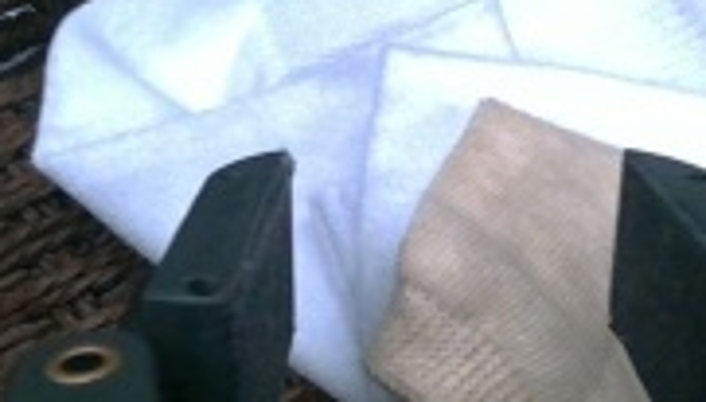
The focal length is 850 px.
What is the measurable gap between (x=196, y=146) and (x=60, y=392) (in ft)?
0.295

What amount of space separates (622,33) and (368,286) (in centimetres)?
8.0

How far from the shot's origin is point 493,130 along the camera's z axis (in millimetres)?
118

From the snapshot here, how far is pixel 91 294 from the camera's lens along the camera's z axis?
161 millimetres

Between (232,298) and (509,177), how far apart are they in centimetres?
5.3

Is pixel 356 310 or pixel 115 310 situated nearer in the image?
pixel 356 310

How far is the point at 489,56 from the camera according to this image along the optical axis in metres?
0.139

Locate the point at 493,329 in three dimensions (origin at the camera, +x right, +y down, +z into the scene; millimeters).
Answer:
(17, 15, 101)

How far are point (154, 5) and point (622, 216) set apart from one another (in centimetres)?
11.0

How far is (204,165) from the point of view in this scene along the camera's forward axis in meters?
0.150

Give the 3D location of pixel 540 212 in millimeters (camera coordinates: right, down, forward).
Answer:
(25, 2, 113)

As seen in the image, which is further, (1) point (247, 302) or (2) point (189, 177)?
(2) point (189, 177)

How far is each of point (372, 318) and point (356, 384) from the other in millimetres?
16

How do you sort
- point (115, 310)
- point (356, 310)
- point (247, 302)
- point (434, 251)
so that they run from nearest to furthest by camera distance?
point (247, 302) → point (434, 251) → point (356, 310) → point (115, 310)

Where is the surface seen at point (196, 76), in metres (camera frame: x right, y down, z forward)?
(-0.031, -0.025, 0.169)

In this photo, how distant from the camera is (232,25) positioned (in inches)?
6.82

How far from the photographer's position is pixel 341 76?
0.496 feet

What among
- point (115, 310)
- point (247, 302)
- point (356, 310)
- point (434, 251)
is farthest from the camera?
point (115, 310)

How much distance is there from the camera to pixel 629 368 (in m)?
0.108

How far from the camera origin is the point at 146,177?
150 millimetres

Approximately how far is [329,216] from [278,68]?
0.044 meters

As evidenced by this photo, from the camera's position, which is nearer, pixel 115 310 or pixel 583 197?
pixel 583 197

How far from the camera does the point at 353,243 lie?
0.134m
